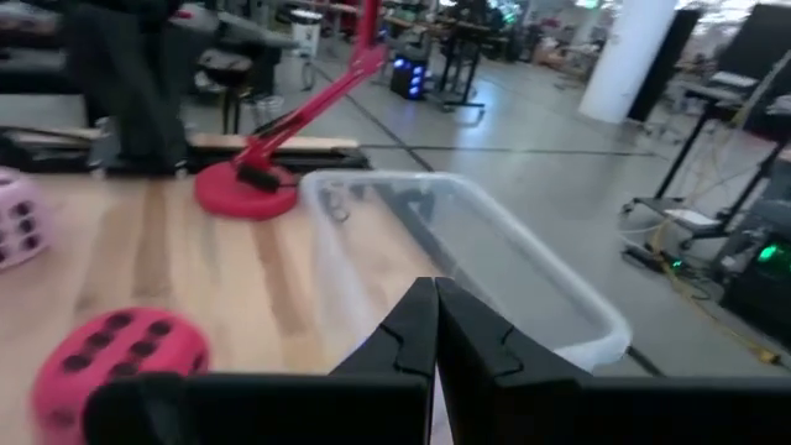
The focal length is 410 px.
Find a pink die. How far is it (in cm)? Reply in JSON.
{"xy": [26, 235], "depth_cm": 40.7}
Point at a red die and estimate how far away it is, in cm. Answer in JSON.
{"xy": [136, 340], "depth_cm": 27.2}
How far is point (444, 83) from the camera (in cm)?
483.5
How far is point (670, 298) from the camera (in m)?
2.221
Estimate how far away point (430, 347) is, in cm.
6.8
